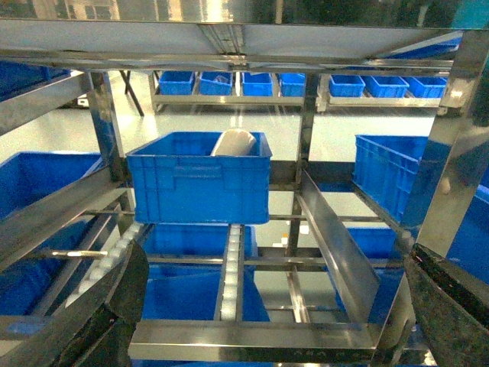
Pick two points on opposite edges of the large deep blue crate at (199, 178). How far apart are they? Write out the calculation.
Actual span ≈ 30.2 cm
Endpoints: (132, 178), (268, 178)
Span in the image = 268 - 132 = 136 px
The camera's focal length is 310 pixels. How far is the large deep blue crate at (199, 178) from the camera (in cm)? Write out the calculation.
Depth = focal length × actual span / span in the image = 310 × 30.2 / 136 = 68.8 cm
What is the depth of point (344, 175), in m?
1.080
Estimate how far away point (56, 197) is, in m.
0.764
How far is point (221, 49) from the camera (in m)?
0.430
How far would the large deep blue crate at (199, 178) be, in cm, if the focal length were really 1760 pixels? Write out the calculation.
Depth = focal length × actual span / span in the image = 1760 × 30.2 / 136 = 390.8 cm
